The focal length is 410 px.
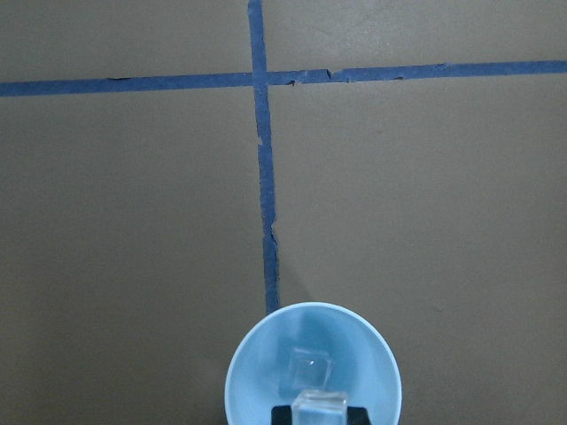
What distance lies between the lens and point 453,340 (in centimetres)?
26.6

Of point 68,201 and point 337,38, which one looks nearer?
point 68,201

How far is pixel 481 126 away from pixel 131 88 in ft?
0.80

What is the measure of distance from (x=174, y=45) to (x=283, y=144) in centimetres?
10.2

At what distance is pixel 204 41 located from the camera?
284 millimetres

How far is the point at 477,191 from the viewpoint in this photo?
0.28 meters

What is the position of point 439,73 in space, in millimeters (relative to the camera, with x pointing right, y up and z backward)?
(110, 98, -290)

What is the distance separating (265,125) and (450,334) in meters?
0.18

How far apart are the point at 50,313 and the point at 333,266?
0.18 metres

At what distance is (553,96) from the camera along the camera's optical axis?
0.958 ft

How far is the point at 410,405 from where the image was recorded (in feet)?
0.85

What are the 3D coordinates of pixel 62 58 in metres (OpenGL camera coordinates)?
(-0.151, 0.104, -0.277)

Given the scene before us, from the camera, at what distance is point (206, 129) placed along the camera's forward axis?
0.905 ft

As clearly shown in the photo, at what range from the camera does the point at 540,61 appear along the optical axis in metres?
0.29

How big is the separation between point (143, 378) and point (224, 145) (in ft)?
0.51

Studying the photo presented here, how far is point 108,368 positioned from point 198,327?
0.06m

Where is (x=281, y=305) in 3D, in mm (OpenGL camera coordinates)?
(-2, -61, -263)

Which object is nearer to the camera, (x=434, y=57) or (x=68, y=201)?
(x=68, y=201)

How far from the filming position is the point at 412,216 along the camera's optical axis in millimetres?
275

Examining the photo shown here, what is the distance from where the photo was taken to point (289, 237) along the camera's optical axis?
26.9 cm
